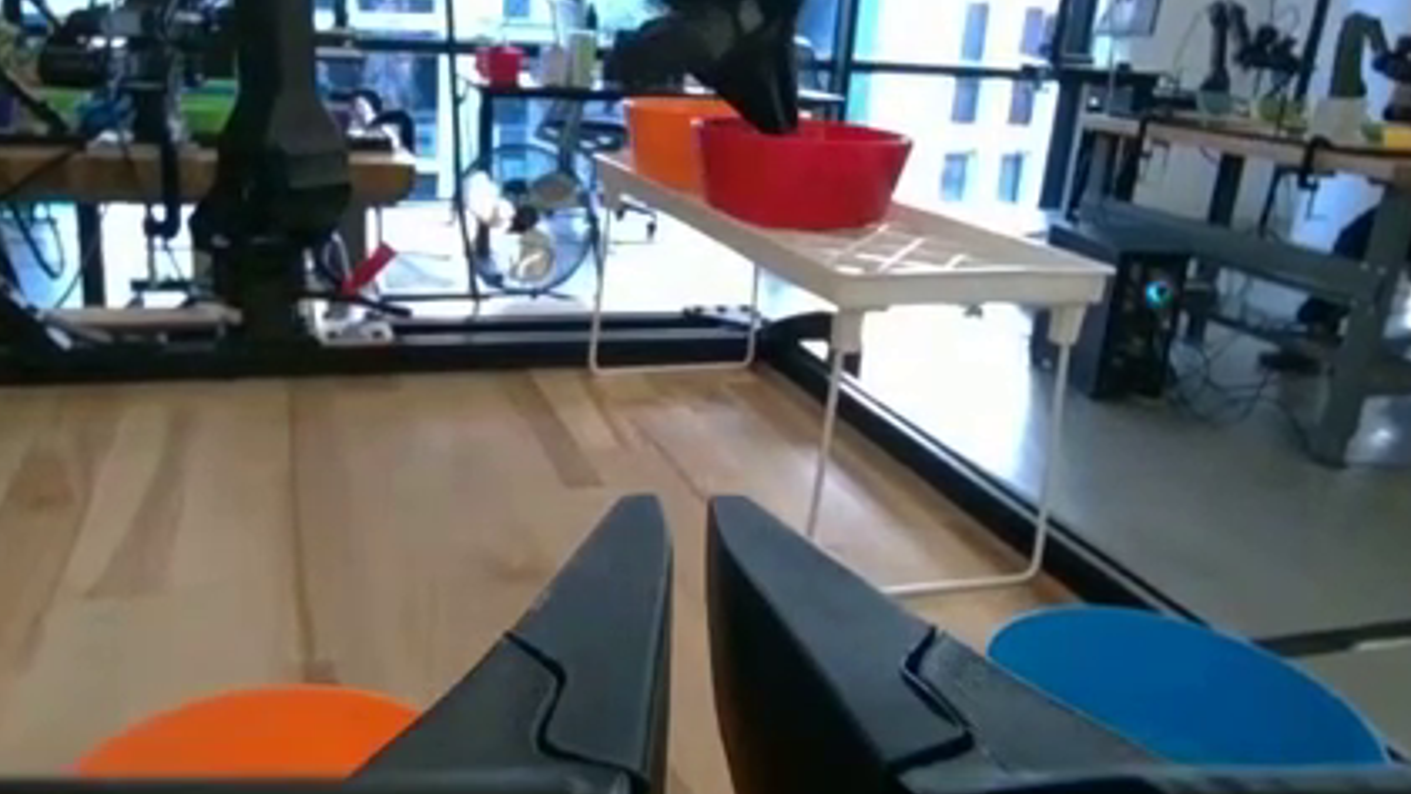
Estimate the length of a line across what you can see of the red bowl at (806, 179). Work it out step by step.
Real size: about 10.4 cm
Opposite edges: (705, 175), (899, 175)
Size in pixels = 899 - 705 = 194 px
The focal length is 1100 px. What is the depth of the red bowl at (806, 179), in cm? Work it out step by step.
Distance = focal length * real size / size in pixels = 1100 * 10.4 / 194 = 59.0 cm
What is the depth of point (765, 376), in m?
0.80
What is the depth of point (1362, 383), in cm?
312.9
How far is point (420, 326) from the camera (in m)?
0.81
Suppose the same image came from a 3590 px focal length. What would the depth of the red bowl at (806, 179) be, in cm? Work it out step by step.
Distance = focal length * real size / size in pixels = 3590 * 10.4 / 194 = 192.5 cm
